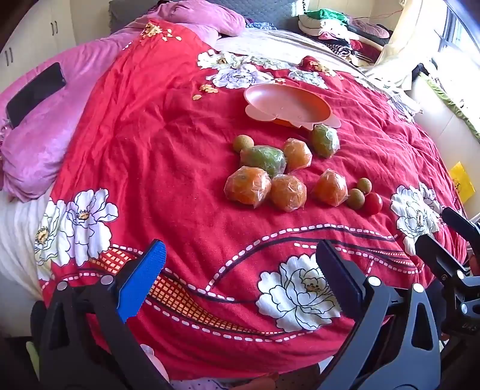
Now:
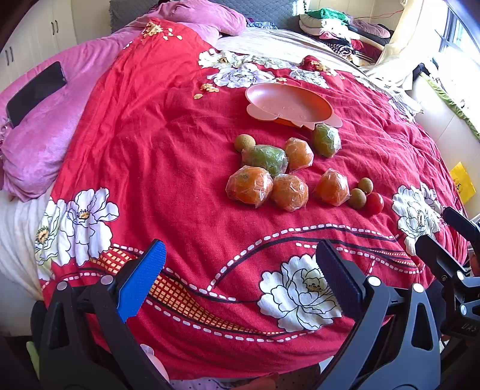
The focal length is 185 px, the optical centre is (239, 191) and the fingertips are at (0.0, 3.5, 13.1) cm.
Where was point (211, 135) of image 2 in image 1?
[210, 135]
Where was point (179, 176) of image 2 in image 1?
[178, 177]
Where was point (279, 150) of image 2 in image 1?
[277, 150]
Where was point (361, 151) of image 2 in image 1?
[360, 151]
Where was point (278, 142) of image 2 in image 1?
[277, 142]
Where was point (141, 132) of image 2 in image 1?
[140, 133]
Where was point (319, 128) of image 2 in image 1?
[317, 128]
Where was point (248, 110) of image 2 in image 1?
[247, 111]
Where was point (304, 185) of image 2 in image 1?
[302, 186]
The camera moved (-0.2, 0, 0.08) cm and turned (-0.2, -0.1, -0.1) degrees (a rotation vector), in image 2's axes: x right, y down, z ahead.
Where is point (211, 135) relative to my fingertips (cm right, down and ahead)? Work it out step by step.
Match in image 1: (210, 135)
Lens distortion: small
With the camera's turn undone = (210, 135) rotated by (0.2, 0.1, 0.1) degrees = (210, 134)
Parallax in x = 210 − 211 = -1 px, too small to triangulate
Estimated depth ≈ 24.4 cm
Right of the camera ≈ -3.8 cm
Down from the camera ≈ -7.8 cm
Offset = (right, down, depth) − fingertips = (-3.8, -7.8, 24.4) − (0.0, 3.5, 13.1) = (-3.8, -11.3, 11.3) cm
Between the fingers? no
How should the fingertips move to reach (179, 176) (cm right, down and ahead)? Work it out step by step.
Match in image 1: (178, 177)
Lens distortion: small
With the camera's turn undone = (178, 177) rotated by (0.2, 0.1, 0.1) degrees = (178, 176)
Parallax in x = 178 − 179 = -1 px, too small to triangulate
Estimated depth ≈ 19.8 cm
Right of the camera ≈ -6.7 cm
Down from the camera ≈ -1.7 cm
Offset = (right, down, depth) − fingertips = (-6.7, -1.7, 19.8) − (0.0, 3.5, 13.1) = (-6.7, -5.2, 6.7) cm
Between the fingers? no
